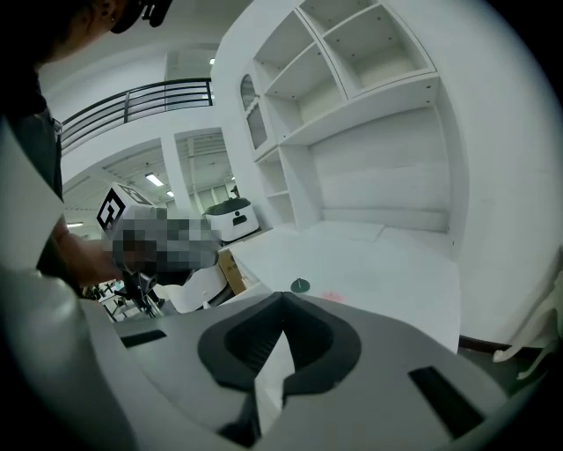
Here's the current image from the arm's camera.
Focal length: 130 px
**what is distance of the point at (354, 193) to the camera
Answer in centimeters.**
It's roughly 66.2 cm from the lens.

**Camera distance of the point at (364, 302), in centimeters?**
About 25.5 cm.

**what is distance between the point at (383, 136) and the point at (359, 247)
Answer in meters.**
approx 0.496 m

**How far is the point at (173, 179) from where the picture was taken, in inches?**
About 60.9 in from the camera.

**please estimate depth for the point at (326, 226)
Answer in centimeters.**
The point at (326, 226) sits about 74.6 cm away.

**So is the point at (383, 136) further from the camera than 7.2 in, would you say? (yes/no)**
Yes

